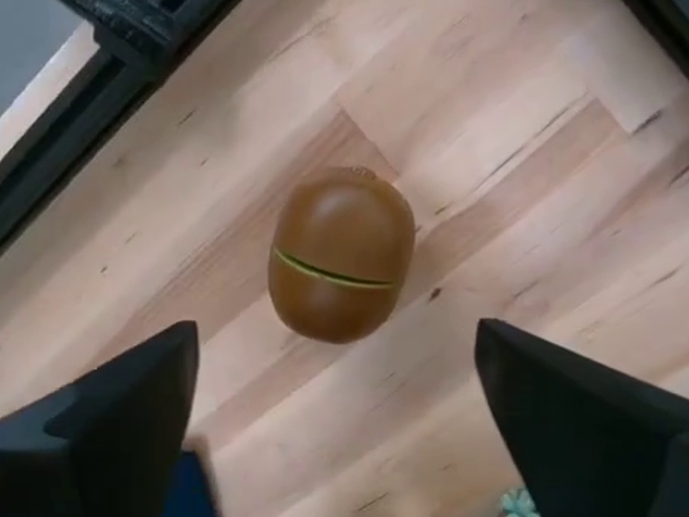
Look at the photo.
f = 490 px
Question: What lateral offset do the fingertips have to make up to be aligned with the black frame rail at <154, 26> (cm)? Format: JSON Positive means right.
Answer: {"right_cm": -6}

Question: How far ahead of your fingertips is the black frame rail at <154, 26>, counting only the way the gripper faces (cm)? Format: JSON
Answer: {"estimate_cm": 10}

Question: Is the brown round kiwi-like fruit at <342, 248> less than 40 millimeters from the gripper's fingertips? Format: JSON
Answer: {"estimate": false}

